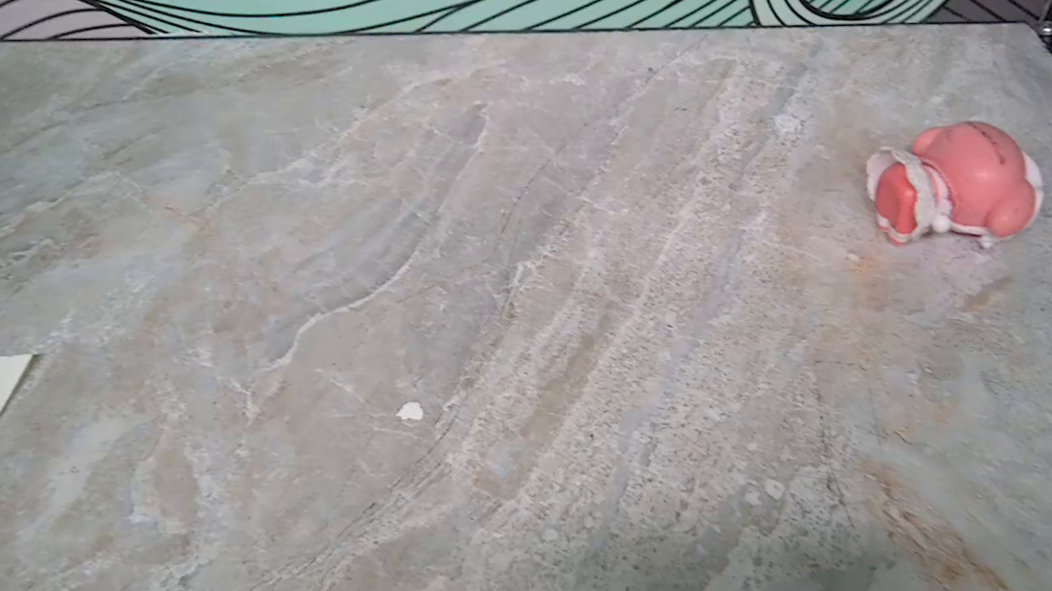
1. Before the grasp: does the pink soft toy at x=966, y=178 fit within a 2 centimeters grip aperture?
(A) No
(B) Yes
(A) No
2. How long is the pink soft toy at x=966, y=178, as best you can tell?
(A) 3.6 centimeters
(B) 7.3 centimeters
(B) 7.3 centimeters
3. Please tell me the depth of the pink soft toy at x=966, y=178 as seen from the camera.
(A) 5.7 centimeters
(B) 56.9 centimeters
(C) 12.3 centimeters
(D) 26.4 centimeters
(D) 26.4 centimeters
